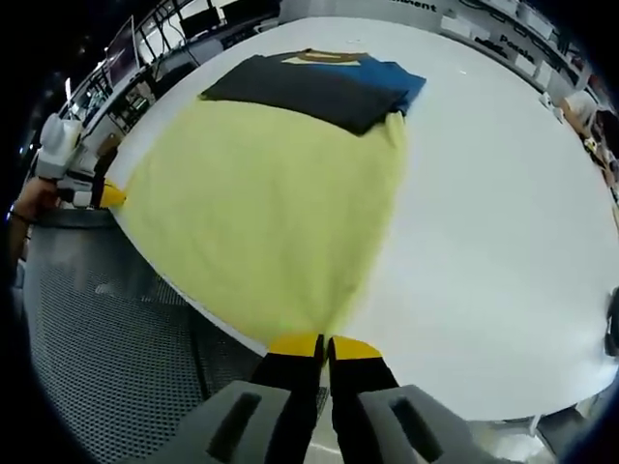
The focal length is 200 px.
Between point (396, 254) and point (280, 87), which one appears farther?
point (280, 87)

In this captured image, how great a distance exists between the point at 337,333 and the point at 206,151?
0.732 ft

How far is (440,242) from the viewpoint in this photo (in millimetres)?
132

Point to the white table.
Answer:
(504, 221)

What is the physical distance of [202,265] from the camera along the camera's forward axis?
0.144 metres

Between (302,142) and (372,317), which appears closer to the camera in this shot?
(372,317)

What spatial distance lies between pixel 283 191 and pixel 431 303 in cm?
13.7

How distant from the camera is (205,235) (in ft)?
0.501

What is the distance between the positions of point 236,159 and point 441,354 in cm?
23.8

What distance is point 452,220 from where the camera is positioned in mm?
136

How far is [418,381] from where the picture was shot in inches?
4.02

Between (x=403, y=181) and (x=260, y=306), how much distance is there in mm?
144

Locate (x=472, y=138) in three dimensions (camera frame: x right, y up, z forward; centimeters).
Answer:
(17.6, 12.0, 16.4)

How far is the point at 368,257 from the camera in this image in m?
0.134

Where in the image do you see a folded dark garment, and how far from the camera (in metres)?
(309, 88), 0.206 metres

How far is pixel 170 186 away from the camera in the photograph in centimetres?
17.9

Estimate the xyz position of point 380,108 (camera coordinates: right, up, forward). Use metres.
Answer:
(0.064, 0.141, 0.175)

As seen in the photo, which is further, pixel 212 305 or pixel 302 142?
pixel 302 142

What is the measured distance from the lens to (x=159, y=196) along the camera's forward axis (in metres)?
0.177

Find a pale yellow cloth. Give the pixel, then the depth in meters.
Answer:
(261, 204), 0.155 meters
